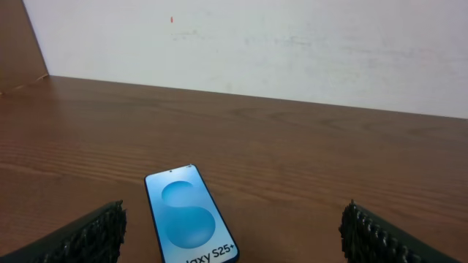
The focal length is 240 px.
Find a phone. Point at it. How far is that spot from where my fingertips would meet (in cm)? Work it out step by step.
Where the fingertips would meet: pixel (233, 215), depth ≈ 9.5 cm
Phone: pixel (195, 240), depth ≈ 25.2 cm
Ahead = object depth − fingertip depth = 25.2 − 9.5 = 15.7 cm
Right of the fingertips ≈ -4.1 cm
Down from the fingertips ≈ 8.2 cm
Straight-line distance = √(ahead² + right² + down²) = √(15.7² + (-4.1)² + 8.2²) = 18.2 cm
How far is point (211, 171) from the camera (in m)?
0.361
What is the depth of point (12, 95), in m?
0.529
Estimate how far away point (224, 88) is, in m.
0.618
